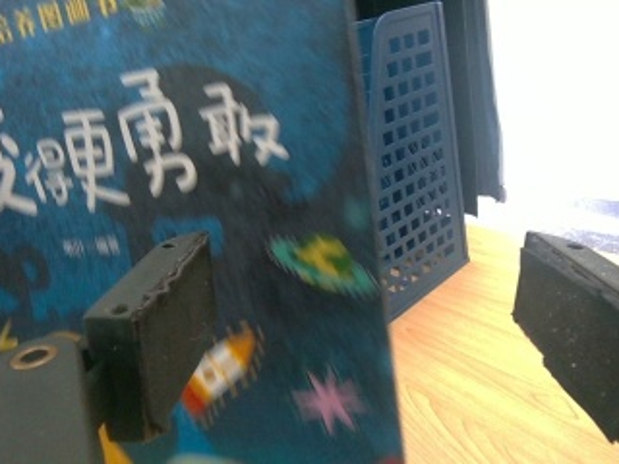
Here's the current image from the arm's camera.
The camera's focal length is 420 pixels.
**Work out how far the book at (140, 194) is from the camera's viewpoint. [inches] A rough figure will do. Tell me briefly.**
The camera is separated from the book at (140, 194) by 5 inches.

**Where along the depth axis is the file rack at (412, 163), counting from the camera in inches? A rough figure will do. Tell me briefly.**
The camera sees the file rack at (412, 163) at a depth of 15 inches.

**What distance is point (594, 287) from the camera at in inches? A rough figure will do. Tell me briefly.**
Measured from the camera, point (594, 287) is 3 inches away.

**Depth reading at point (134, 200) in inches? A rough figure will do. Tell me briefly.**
From the viewpoint of this photo, point (134, 200) is 5 inches away.

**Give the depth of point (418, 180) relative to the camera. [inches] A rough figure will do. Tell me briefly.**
Seen from the camera, point (418, 180) lies at a depth of 16 inches.

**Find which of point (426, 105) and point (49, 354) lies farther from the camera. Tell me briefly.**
Depth comparison of point (426, 105) and point (49, 354): the farther is point (426, 105).

